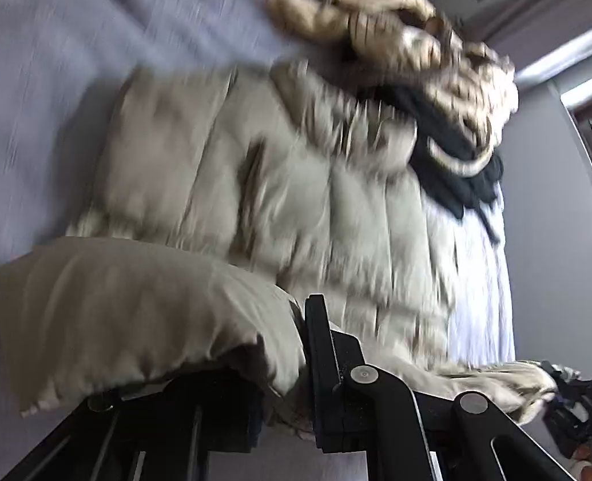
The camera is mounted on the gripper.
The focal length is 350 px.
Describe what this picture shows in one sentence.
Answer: A black gripper holds part of a beige puffer coat that is spread out on a grey surface, with dark and patterned fabric items near the top.
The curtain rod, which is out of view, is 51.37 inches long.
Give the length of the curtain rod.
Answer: 51.37 inches
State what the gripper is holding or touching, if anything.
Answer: The gripper is holding a part of the beige puffy garment.
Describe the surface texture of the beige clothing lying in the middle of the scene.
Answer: Quilted, puffy panels
Q: distance between the surface at (61, 348) and the surface at (142, 364), in inches? A rough figure will do.
Answer: 1
